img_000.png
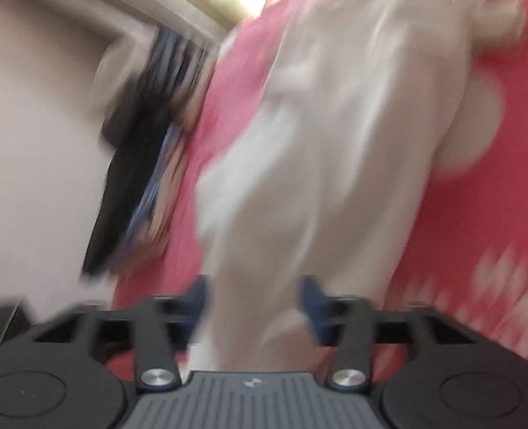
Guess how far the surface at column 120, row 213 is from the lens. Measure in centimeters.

52.2

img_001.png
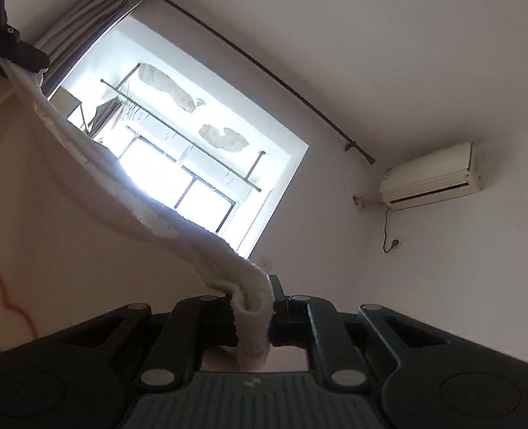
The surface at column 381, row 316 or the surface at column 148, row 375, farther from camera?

surface at column 381, row 316

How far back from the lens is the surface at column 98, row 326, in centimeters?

7.7

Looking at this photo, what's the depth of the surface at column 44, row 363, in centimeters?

5.3

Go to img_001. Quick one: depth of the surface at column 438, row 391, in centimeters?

5.1

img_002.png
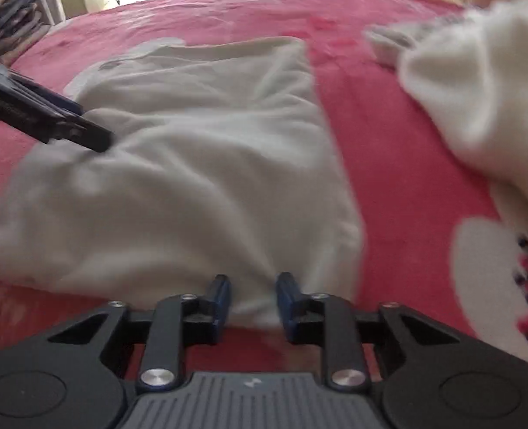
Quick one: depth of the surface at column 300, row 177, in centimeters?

19.2

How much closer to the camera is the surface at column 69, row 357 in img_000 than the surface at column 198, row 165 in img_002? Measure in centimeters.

14.1

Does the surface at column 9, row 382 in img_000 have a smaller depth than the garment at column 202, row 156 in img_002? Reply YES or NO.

YES

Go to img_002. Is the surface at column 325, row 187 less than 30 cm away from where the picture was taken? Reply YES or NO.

YES

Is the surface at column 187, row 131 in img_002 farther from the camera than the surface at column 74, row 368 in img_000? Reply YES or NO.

YES

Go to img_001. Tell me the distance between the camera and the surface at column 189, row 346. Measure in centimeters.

7.1

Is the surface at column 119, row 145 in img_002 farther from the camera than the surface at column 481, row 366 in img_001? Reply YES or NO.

YES

